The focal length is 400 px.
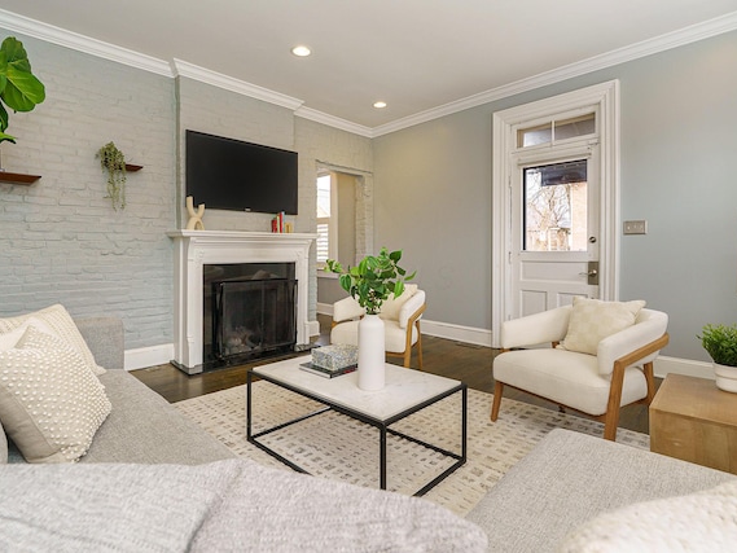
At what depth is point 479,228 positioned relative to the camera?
449cm

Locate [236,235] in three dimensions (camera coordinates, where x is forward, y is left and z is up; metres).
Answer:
(3.80, 1.25, 0.39)

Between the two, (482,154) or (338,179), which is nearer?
(482,154)

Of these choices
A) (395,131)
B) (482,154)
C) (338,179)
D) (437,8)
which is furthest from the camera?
(338,179)

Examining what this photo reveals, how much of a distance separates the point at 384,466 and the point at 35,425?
114cm

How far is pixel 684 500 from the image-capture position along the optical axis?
45 centimetres

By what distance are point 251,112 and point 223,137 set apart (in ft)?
1.58

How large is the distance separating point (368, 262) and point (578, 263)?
276 centimetres

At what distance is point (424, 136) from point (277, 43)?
2.21 meters

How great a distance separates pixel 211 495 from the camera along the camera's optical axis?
470 millimetres

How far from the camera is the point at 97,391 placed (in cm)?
141

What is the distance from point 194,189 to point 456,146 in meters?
2.87

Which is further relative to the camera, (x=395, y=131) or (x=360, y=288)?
(x=395, y=131)

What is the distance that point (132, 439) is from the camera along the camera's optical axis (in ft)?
4.25

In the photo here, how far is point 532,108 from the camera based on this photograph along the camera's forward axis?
13.0ft

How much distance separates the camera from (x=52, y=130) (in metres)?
3.11

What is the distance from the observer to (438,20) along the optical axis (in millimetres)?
2976

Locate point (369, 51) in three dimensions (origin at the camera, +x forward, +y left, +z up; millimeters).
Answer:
(3420, -12, 1922)

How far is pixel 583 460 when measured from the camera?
1.09 metres

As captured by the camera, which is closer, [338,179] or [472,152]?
[472,152]

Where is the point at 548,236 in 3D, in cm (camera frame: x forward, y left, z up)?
(401, -181, 40)

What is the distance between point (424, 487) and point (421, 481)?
3.0 inches

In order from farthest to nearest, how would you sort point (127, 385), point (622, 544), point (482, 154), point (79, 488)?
point (482, 154), point (127, 385), point (79, 488), point (622, 544)
